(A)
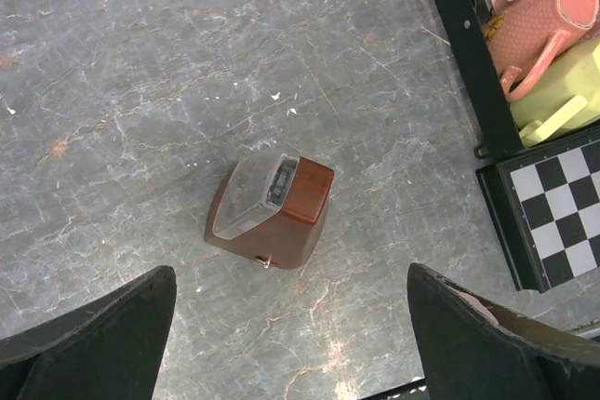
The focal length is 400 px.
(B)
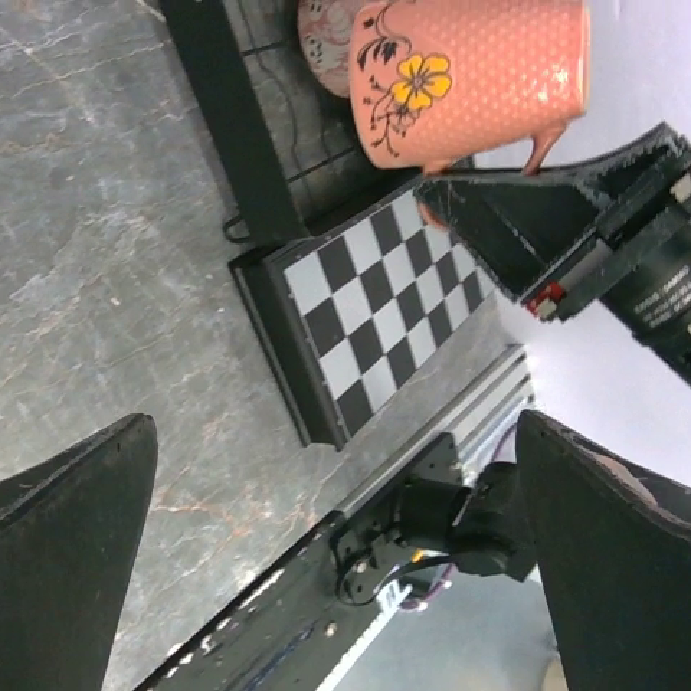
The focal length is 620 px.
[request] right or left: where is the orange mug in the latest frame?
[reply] Right.
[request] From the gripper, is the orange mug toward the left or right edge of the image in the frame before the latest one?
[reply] Right.
